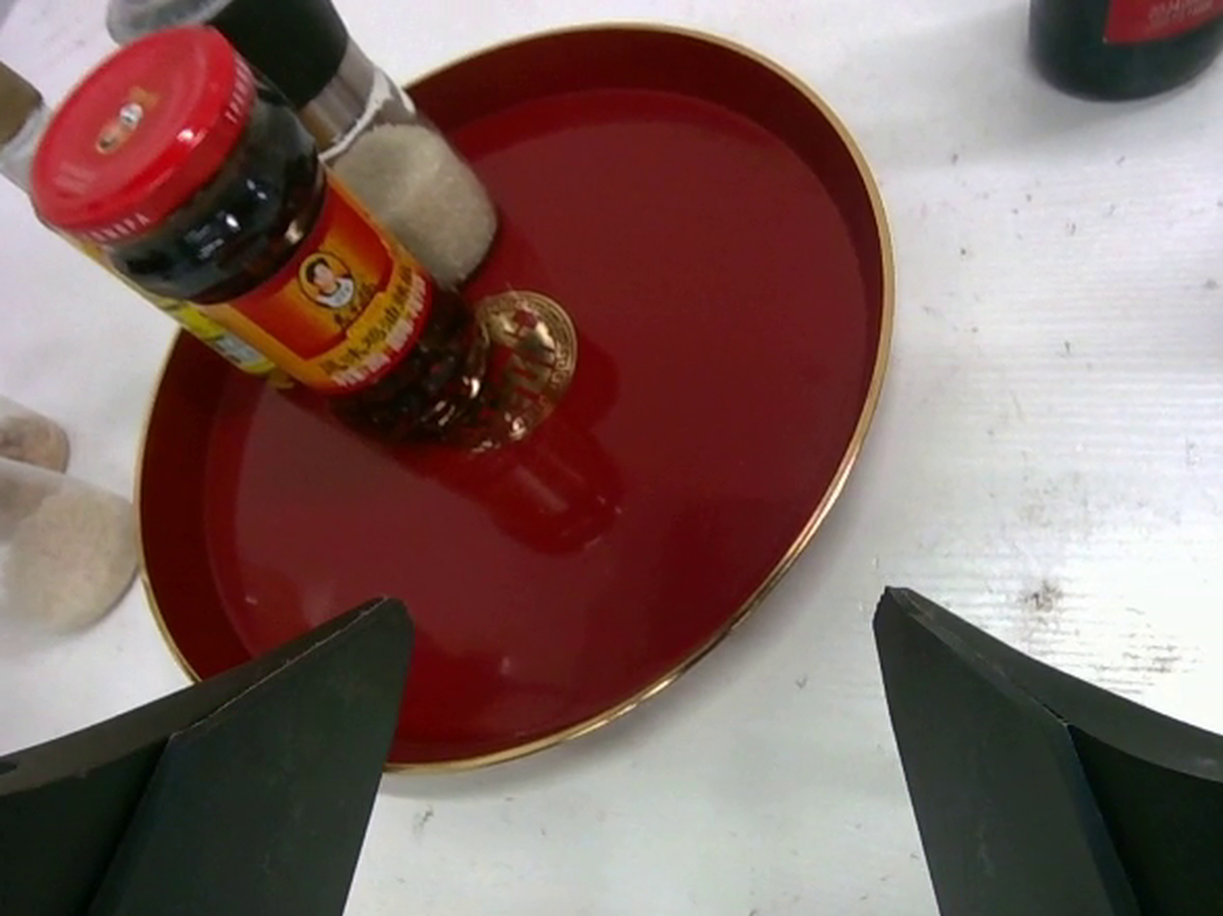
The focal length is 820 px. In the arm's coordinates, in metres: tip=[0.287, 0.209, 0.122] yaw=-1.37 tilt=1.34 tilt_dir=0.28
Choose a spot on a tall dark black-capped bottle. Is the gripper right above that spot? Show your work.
Tall dark black-capped bottle: pixel (1105, 50)
Spot straight below the gripper: (772, 716)
Offset right in the image ≈ 0.129 m
Offset up in the image ≈ 0.193 m
Image right, in the arm's axes = (cos(yaw), sin(yaw)) = (cos(-1.37), sin(-1.37)) = (0.199, -0.980)
Image up, in the arm's axes = (-sin(yaw), cos(yaw)) = (0.980, 0.199)
Move = offset right × image right + offset up × image up = 0.129 × (0.199, -0.980) + 0.193 × (0.980, 0.199) = (0.215, -0.088) m
New position = tip + move = (0.287, 0.209) + (0.215, -0.088) = (0.502, 0.121) m
Length of the move = √(0.215² + (-0.088)²) = 0.232 m
Lined up (within 0.02 m)? 0.232 ≥ 0.02, so no
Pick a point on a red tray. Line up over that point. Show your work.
Red tray: pixel (690, 202)
Spot straight below the gripper: (772, 716)
Offset right in the image ≈ -0.016 m
Offset up in the image ≈ 0.193 m
Image right, in the arm's axes = (cos(yaw), sin(yaw)) = (cos(-1.37), sin(-1.37)) = (0.199, -0.980)
Image up, in the arm's axes = (-sin(yaw), cos(yaw)) = (0.980, 0.199)
Move = offset right × image right + offset up × image up = -0.016 × (0.199, -0.980) + 0.193 × (0.980, 0.199) = (0.186, 0.054) m
New position = tip + move = (0.287, 0.209) + (0.186, 0.054) = (0.473, 0.263) m
Length of the move = √(0.186² + 0.054²) = 0.194 m
Lined up before moving (within 0.02 m)? 0.194 ≥ 0.02, so no
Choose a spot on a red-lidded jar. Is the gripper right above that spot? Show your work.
Red-lidded jar: pixel (177, 165)
Spot straight below the gripper: (772, 716)
Offset right in the image ≈ -0.104 m
Offset up in the image ≈ 0.112 m
Image right, in the arm's axes = (cos(yaw), sin(yaw)) = (cos(-1.37), sin(-1.37)) = (0.199, -0.980)
Image up, in the arm's axes = (-sin(yaw), cos(yaw)) = (0.980, 0.199)
Move = offset right × image right + offset up × image up = -0.104 × (0.199, -0.980) + 0.112 × (0.980, 0.199) = (0.089, 0.124) m
New position = tip + move = (0.287, 0.209) + (0.089, 0.124) = (0.376, 0.333) m
Length of the move = √(0.089² + 0.124²) = 0.153 m
Lined up (within 0.02 m)? 0.153 ≥ 0.02, so no
